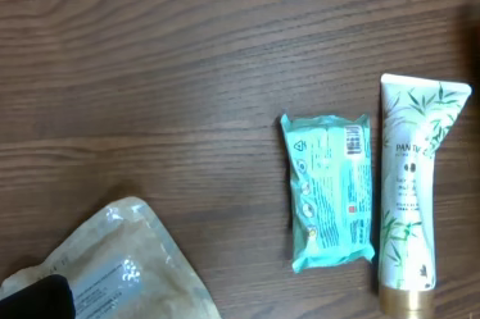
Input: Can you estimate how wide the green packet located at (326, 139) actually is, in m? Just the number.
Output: 0.069
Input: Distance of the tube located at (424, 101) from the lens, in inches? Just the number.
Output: 14.1
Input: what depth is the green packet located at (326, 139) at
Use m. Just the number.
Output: 0.346
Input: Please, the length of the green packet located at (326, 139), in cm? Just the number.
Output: 12.4
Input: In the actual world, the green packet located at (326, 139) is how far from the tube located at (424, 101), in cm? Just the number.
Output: 9.3
